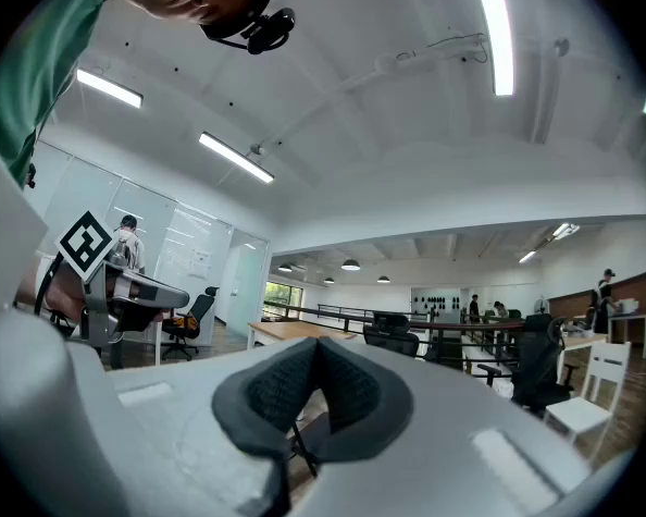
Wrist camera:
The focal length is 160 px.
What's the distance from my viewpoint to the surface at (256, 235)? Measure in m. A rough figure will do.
3.49

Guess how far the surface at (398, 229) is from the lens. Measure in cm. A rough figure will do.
223

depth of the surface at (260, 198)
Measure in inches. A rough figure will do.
142

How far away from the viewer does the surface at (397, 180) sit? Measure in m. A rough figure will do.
2.41

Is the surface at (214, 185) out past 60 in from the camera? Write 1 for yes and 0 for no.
1

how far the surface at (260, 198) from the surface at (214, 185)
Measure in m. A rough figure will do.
1.09

